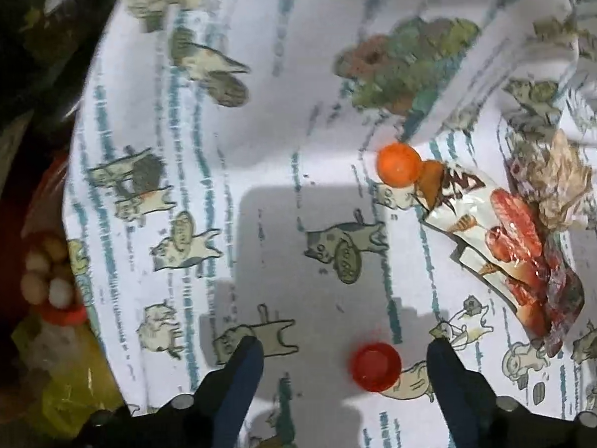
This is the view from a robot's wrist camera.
Operator: Would a ruler show the red cap seen at [376, 366] as wider than 1.6 cm? Reply YES or NO.
Robot: YES
